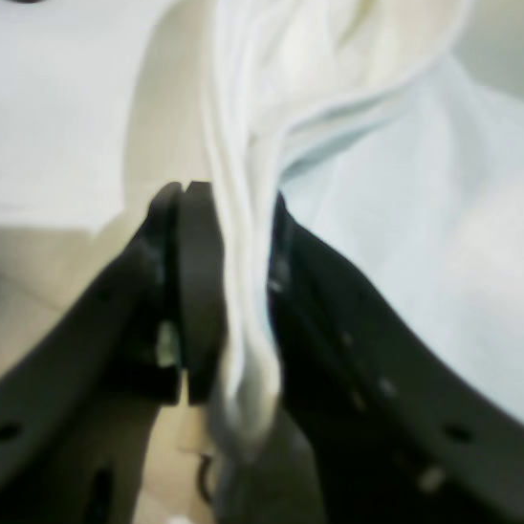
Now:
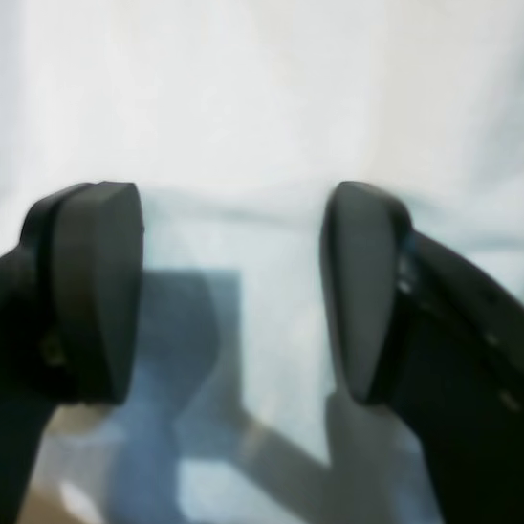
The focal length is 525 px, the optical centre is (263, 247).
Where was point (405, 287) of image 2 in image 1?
on the gripper
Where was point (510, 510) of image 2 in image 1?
on the gripper
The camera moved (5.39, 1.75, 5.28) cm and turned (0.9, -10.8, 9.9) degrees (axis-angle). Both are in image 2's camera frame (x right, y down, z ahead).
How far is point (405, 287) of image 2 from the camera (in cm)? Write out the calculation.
Match in image 1: it moves with the camera, so can't triangulate
Depth ~ 8.2 cm
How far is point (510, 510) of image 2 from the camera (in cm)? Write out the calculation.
Match in image 1: it moves with the camera, so can't triangulate
Depth ~ 6.6 cm
